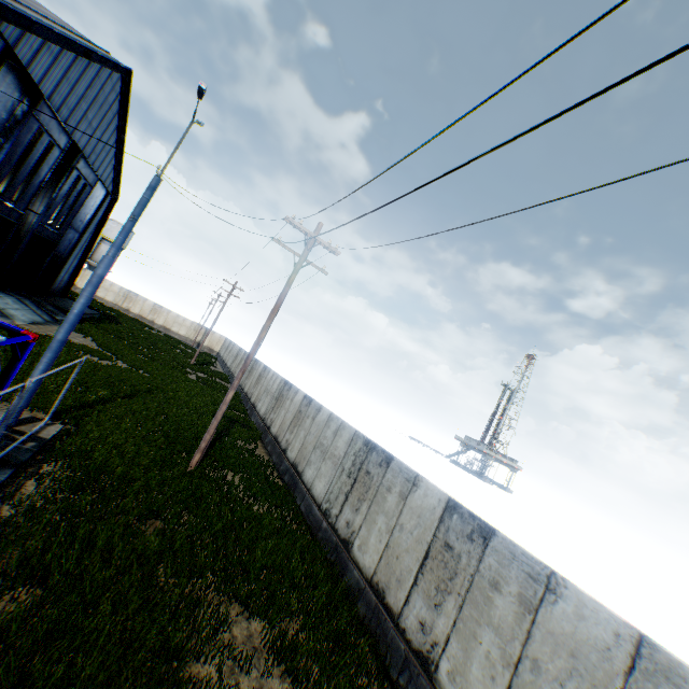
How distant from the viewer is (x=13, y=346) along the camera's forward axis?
6262 millimetres

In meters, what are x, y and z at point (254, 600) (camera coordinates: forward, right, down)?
(7.35, -1.92, 5.46)

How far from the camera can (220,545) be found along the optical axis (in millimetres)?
8344

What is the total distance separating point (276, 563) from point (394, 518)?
3198mm

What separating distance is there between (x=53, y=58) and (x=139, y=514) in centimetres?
2175

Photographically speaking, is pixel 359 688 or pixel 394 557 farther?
pixel 394 557

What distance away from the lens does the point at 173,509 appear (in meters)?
8.45

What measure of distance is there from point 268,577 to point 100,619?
406 cm

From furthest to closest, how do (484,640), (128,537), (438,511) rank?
1. (438,511)
2. (128,537)
3. (484,640)

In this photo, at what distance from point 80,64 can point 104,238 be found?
44667 mm

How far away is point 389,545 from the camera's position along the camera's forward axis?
867 cm

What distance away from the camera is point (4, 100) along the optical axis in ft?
52.4

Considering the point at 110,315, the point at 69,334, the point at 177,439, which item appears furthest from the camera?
the point at 110,315

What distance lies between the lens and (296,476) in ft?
47.1

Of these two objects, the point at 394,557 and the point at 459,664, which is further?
the point at 394,557

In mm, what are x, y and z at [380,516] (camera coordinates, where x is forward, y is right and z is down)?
(9383, 982, 4677)

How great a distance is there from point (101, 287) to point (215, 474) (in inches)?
2020

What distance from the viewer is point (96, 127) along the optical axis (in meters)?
23.4

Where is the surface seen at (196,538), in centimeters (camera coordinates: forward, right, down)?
(792, -340, 447)

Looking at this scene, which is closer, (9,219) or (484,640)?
(484,640)

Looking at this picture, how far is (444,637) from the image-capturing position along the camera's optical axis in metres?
6.54

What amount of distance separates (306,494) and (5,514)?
8.57 m

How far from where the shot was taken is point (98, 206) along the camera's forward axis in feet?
100
